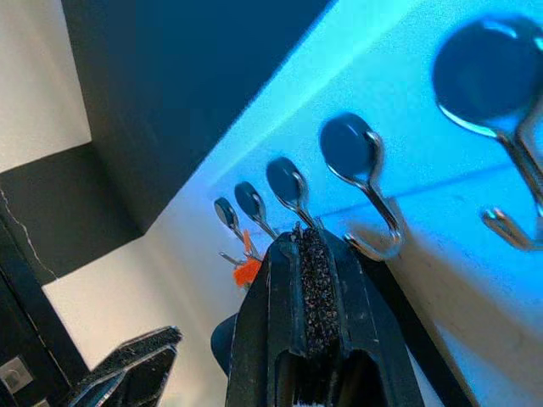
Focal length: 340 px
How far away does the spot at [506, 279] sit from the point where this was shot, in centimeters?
8.0 cm
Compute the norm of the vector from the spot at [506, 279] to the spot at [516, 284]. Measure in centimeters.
0.2 cm
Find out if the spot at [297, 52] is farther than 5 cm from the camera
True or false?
True
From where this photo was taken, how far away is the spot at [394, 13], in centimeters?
7.3 cm
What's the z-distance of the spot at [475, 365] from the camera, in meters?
0.102 m
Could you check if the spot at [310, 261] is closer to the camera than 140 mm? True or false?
True
